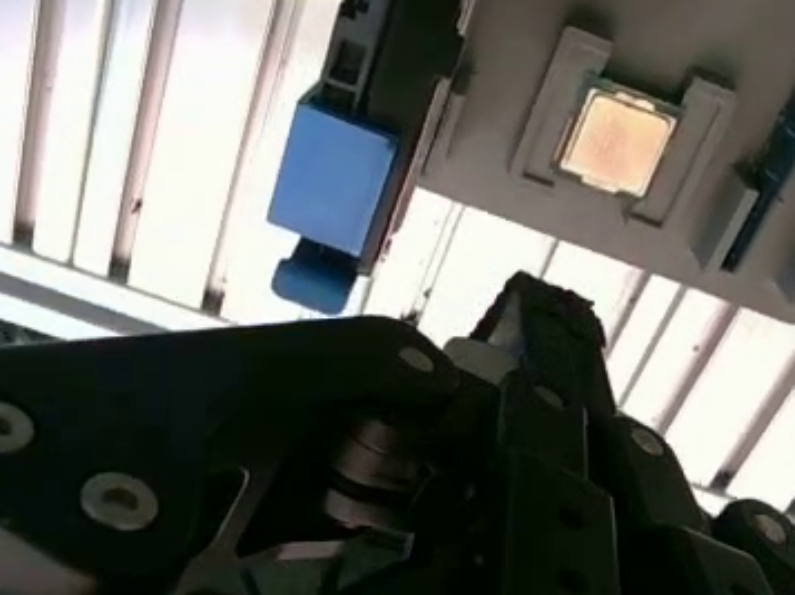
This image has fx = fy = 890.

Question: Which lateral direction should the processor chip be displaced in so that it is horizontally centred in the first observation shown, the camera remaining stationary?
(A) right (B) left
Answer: B

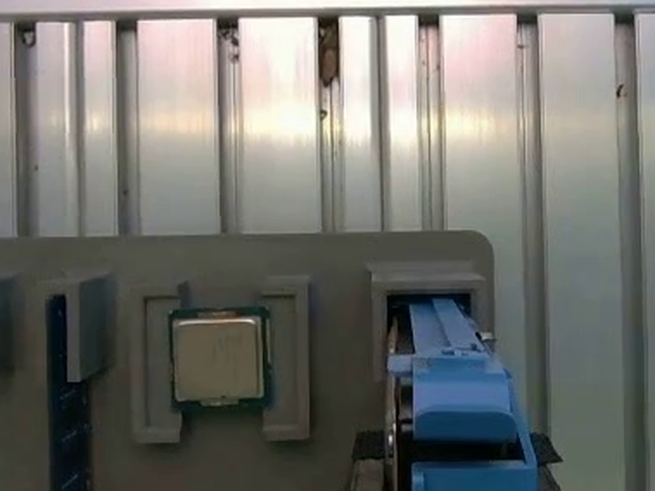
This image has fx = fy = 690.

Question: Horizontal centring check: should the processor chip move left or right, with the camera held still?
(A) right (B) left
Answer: A

